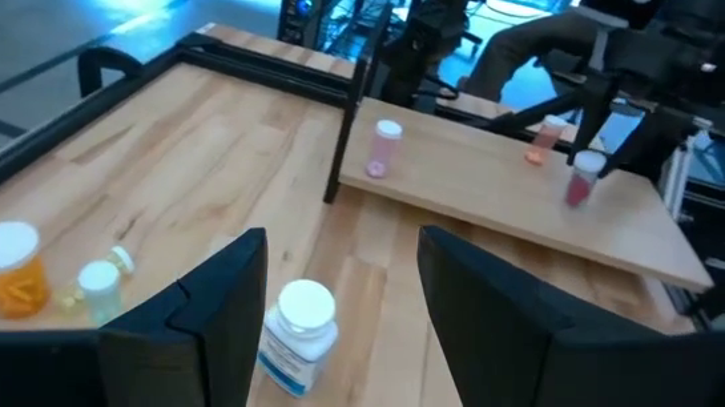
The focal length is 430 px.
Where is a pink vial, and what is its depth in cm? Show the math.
Position in the image: (389, 129)
Edge pixels: (377, 177), (390, 121)
Size in the image = sqrt((390 - 377)^2 + (177 - 121)^2) = 57 px
Real size ≈ 6.5 cm
Distance from the camera = focal length * real size / size in the image = 430 * 6.5 / 57 = 49.0 cm
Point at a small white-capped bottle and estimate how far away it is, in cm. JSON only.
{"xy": [301, 327], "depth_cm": 27.9}
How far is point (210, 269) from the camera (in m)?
0.08
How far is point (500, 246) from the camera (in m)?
0.49
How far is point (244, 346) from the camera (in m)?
0.08
